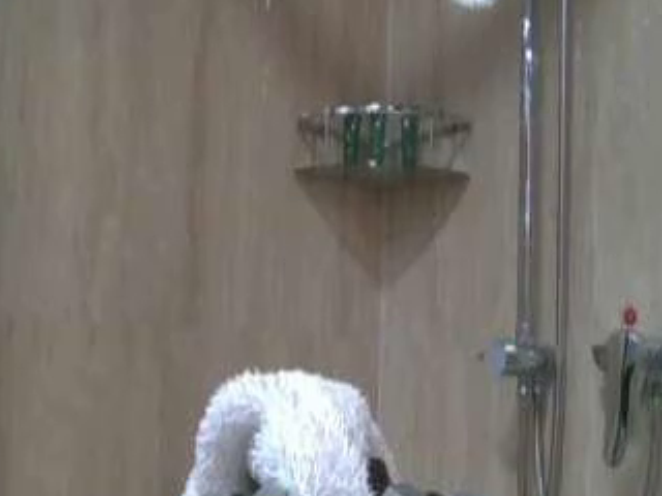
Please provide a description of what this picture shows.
The picture shows a shower area with beige-brown walls, a corner shelf holding small green items, chrome shower fittings on the right, and a fluffy white object at the bottom.

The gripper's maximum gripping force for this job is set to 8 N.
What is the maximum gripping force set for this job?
The maximum gripping force is set to 8 N.

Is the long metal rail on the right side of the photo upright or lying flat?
The metal rail is upright.

Point x=255, y=432 or point x=485, y=412: which one is nearer the camera?
point x=255, y=432

Work out how far point x=485, y=412 is from the spot at x=632, y=364.
approximately 0.329 m

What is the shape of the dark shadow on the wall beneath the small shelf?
The shadow is roughly triangular, with its point facing downward.

Camera distance of the corner shelf at x=385, y=141?
approximately 1.203 m

If I'm looking through this camera, how far away is the spot at x=632, y=364?
approximately 0.792 m

